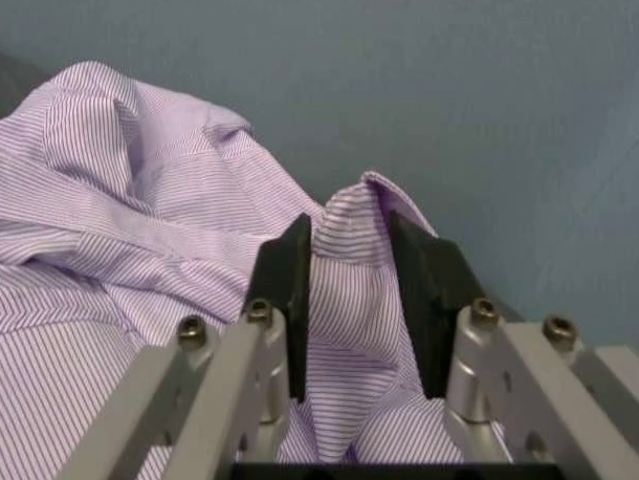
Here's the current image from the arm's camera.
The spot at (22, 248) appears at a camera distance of 199mm.
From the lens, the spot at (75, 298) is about 208mm away.
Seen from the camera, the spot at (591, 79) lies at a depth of 429mm.
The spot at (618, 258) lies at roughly 549mm from the camera.
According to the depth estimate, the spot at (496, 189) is 521mm from the camera.
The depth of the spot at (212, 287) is 236mm.
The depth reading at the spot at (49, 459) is 155mm.
